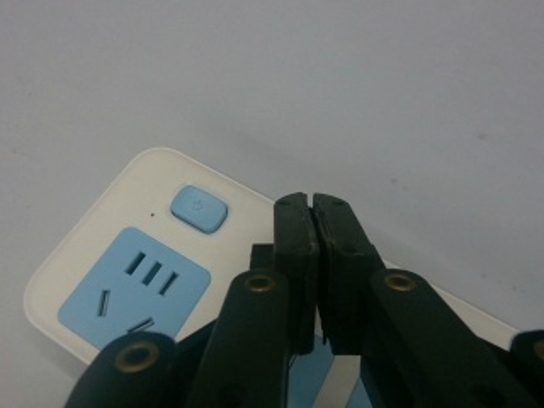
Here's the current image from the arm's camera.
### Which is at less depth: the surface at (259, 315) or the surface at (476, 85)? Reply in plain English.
The surface at (259, 315) is closer.

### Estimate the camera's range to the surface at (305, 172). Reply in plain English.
Looks like 16.2 centimetres.

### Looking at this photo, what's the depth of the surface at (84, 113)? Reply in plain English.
Its depth is about 17.5 centimetres.

